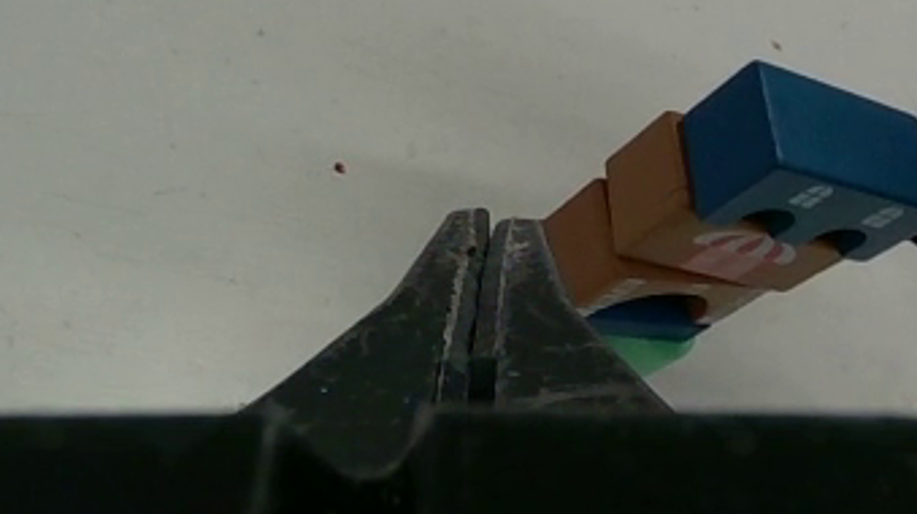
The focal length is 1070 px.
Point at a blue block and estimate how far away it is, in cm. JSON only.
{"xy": [791, 152], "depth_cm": 23.9}
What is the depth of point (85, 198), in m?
0.318
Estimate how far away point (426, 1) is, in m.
0.442
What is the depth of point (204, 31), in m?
0.373
